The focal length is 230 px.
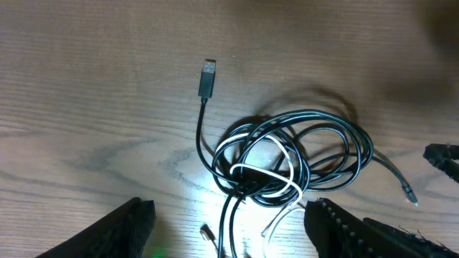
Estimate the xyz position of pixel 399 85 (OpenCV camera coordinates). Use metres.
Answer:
(0.188, -0.049, 0.258)

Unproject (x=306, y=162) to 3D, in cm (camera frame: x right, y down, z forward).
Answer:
(8.5, 3.7, 26.1)

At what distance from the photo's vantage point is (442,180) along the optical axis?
11.00 inches

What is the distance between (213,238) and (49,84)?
277 millimetres

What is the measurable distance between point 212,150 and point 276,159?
0.079m

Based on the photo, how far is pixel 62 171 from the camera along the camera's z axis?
0.965ft

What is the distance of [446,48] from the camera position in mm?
248

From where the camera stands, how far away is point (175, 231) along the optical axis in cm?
30.7

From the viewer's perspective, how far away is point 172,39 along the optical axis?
0.840 feet

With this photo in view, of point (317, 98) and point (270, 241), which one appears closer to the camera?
point (317, 98)

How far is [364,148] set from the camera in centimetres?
25.4

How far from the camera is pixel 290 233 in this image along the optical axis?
30.1cm

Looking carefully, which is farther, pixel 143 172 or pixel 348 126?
pixel 143 172

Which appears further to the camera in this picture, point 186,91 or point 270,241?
point 270,241

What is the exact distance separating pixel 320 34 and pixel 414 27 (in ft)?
0.325

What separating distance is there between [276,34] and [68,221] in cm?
35.6

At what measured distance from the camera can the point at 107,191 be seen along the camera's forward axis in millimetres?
298
